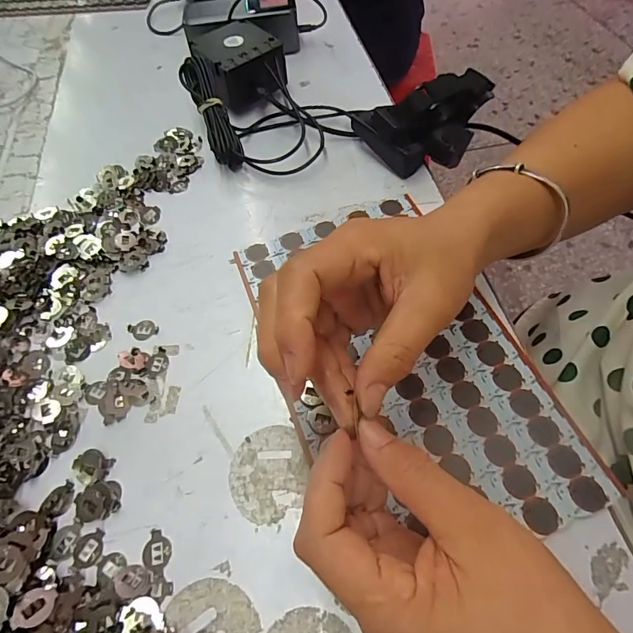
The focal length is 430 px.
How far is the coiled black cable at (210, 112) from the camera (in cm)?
41.0
